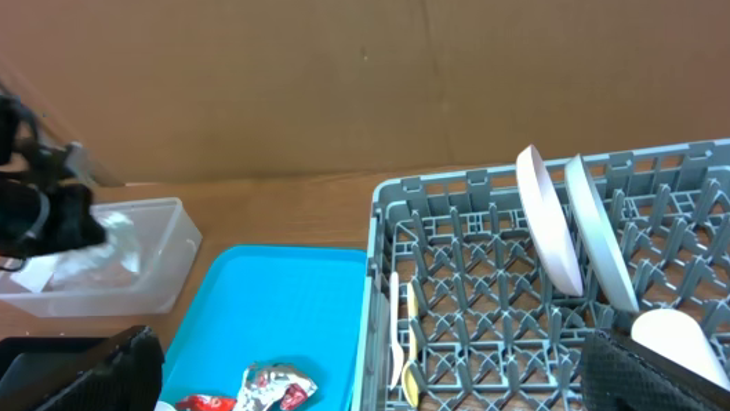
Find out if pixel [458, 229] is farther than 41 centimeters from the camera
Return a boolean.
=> True
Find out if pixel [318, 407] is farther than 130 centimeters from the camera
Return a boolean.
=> False
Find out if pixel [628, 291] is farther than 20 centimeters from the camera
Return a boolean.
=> True
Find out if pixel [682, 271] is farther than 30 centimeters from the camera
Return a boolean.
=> True
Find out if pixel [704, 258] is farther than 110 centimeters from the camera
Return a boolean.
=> False
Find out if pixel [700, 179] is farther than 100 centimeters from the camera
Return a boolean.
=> False
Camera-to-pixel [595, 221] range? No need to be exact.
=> About 43 centimeters
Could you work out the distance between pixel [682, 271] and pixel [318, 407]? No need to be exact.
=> About 49 centimeters
